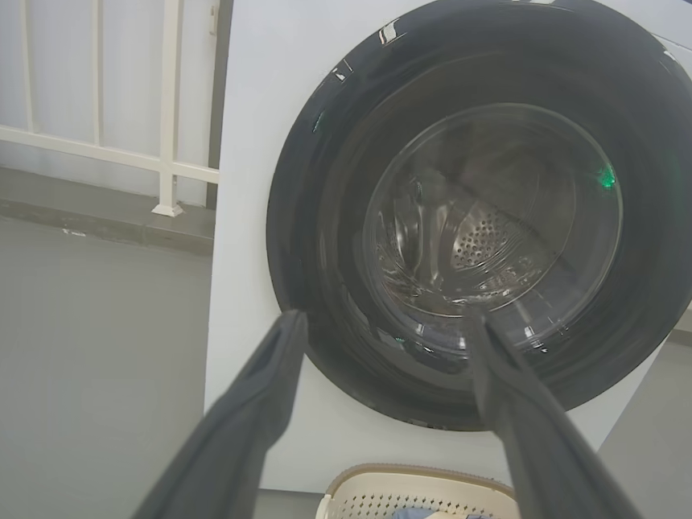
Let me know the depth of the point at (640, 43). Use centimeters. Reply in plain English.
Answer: From the lens, the point at (640, 43) is about 30.2 cm away.
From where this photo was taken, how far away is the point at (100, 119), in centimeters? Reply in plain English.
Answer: The distance between the lens and the point at (100, 119) is 108.0 cm.
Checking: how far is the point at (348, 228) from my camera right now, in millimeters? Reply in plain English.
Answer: The z-distance from the camera to the point at (348, 228) is 408 mm.
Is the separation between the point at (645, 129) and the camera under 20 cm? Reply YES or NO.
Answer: NO
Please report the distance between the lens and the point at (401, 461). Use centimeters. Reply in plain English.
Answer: In camera coordinates, the point at (401, 461) has a depth of 55.9 cm.
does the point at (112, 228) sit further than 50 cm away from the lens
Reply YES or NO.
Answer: YES
